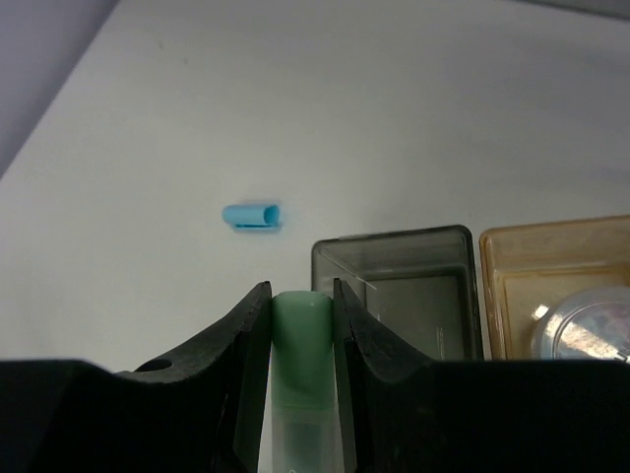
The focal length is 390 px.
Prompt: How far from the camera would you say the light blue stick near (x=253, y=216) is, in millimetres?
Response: Depth: 292 millimetres.

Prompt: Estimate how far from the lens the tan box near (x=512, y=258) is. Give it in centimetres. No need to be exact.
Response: It's 18 centimetres away.

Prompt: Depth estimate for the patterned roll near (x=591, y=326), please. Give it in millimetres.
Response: The patterned roll near (x=591, y=326) sits about 160 millimetres away.

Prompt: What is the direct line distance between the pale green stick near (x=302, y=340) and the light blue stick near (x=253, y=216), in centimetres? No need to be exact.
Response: Estimated: 18 centimetres.

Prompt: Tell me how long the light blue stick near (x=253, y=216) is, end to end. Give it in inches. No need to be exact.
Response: 2 inches, roughly.

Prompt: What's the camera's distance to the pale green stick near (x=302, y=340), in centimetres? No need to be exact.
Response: It's about 12 centimetres away.

